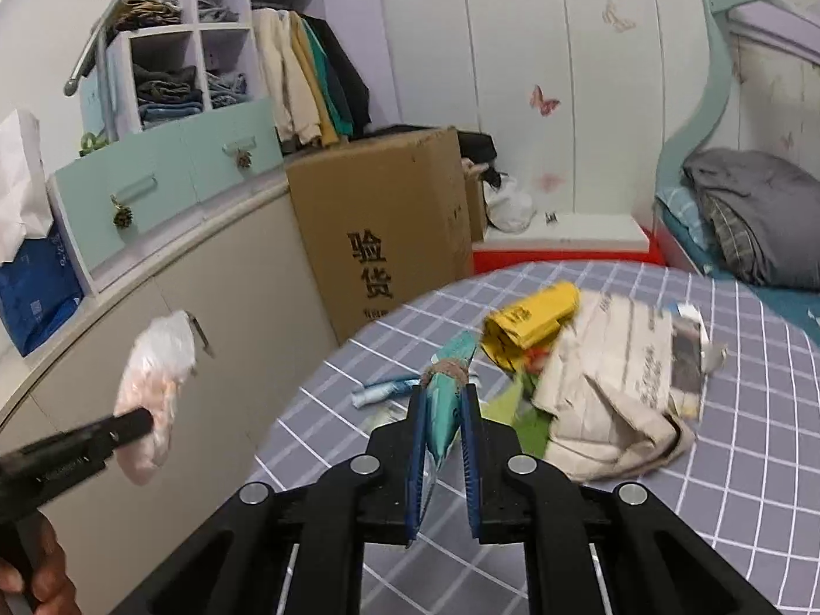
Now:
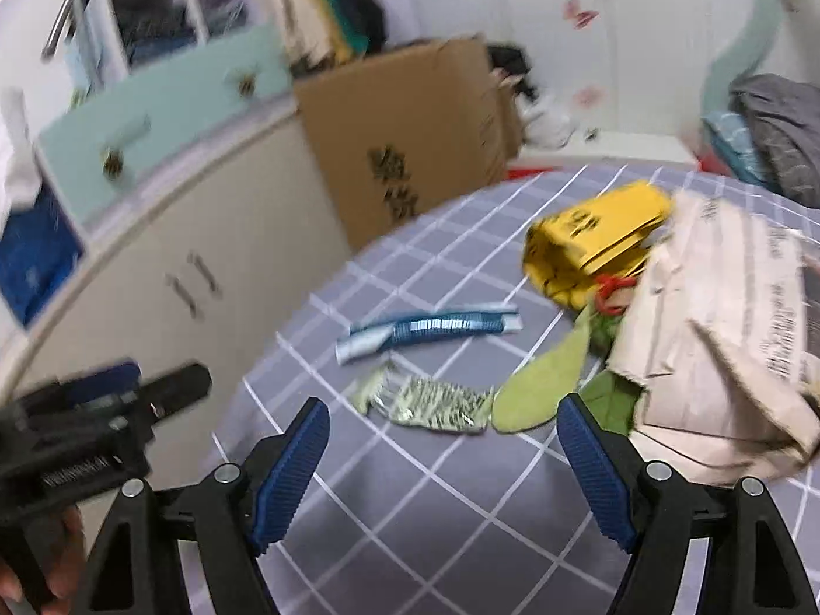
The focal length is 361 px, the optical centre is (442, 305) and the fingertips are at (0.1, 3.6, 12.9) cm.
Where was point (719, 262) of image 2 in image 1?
[607, 337]
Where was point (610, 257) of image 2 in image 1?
[540, 336]
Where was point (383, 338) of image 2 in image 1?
[388, 391]
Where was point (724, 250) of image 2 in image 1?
[611, 330]
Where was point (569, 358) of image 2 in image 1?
[508, 401]
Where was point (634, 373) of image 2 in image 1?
[548, 407]
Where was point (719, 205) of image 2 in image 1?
[611, 300]
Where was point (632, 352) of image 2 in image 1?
[546, 395]
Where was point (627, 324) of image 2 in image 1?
[543, 379]
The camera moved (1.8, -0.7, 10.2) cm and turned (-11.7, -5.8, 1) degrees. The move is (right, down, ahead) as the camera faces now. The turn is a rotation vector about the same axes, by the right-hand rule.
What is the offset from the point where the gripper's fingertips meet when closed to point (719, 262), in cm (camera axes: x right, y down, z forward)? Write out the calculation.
Match in image 1: (607, 337)
Lens distortion: too large to triangulate
Estimated depth: about 12.8 cm
Right of the camera: about 12.6 cm
Down from the camera: about -2.0 cm
Offset = (right, down, depth) - fingertips = (12.6, -2.0, 12.8) - (0.1, 3.6, 12.9) = (12.5, -5.6, -0.1) cm
Would closing now pinch that exact spot? no
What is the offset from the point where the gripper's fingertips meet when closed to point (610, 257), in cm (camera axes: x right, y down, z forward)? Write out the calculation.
Match in image 1: (540, 336)
Lens distortion: too large to triangulate
Estimated depth: about 16.7 cm
Right of the camera: about 8.5 cm
Down from the camera: about -2.4 cm
Offset = (right, down, depth) - fingertips = (8.5, -2.4, 16.7) - (0.1, 3.6, 12.9) = (8.4, -6.0, 3.8) cm
Would closing now pinch that exact spot? no
